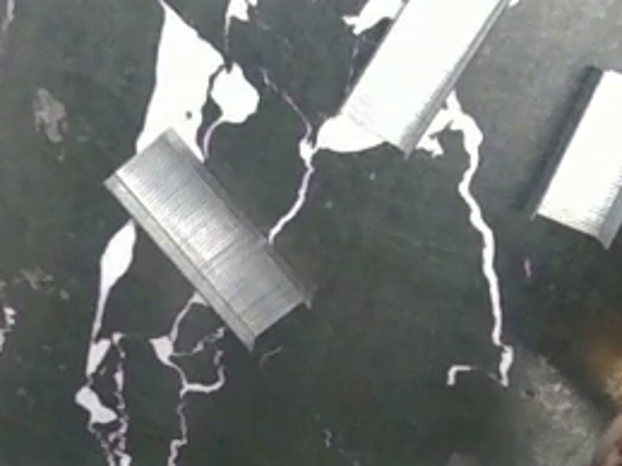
### Work out how far point (80, 20) is from the camera's viewpoint. No need to be exact.
16 centimetres

### How far does point (80, 20) sit from point (18, 6)? No need to be exact.
1 centimetre

### Please compute the straight-line distance between point (351, 190) and point (30, 61). No need to be exact.
6 centimetres

